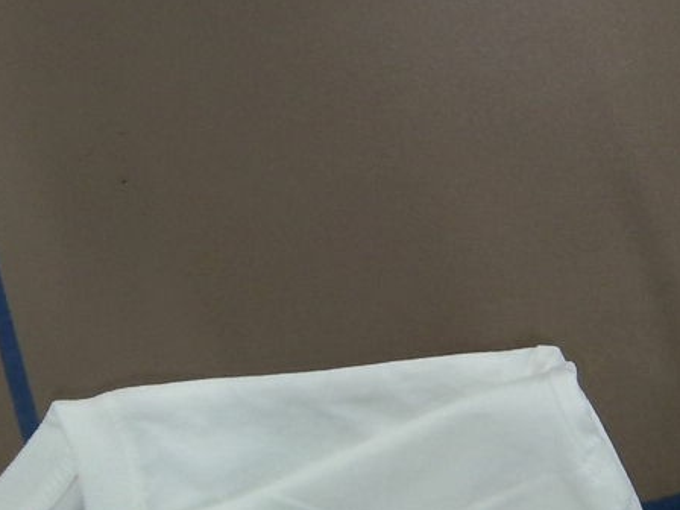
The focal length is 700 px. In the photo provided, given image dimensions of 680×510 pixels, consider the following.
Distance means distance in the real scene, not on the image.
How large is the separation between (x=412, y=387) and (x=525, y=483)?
2.12 inches

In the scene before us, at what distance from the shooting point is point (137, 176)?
30.4cm

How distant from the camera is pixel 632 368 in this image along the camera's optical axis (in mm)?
254

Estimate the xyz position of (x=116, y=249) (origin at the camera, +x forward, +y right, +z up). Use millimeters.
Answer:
(304, -96, 2)

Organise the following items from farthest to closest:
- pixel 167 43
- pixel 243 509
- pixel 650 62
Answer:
1. pixel 167 43
2. pixel 243 509
3. pixel 650 62

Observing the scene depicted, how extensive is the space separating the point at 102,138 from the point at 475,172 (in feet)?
0.53

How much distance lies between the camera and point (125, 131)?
30.7 cm

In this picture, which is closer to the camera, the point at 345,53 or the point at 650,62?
the point at 650,62

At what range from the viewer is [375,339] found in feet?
0.91

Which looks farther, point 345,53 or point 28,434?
point 28,434

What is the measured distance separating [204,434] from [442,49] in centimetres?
18.2

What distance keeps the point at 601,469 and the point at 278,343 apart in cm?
13.1

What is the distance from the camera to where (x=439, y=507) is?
26.2 centimetres

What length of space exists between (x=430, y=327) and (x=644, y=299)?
0.260 feet

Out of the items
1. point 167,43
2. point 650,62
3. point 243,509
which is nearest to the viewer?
point 650,62

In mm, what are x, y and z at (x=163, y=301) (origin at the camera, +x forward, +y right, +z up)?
(298, -74, -20)

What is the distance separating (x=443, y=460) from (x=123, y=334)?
0.470 feet

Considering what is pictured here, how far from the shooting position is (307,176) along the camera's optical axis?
287 millimetres

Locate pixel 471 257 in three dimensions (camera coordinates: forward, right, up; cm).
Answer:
(27.0, 5.1, -0.1)

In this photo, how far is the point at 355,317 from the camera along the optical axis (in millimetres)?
279

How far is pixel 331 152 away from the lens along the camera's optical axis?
0.28m

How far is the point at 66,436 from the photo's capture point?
29.9cm

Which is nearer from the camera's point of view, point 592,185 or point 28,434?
point 592,185
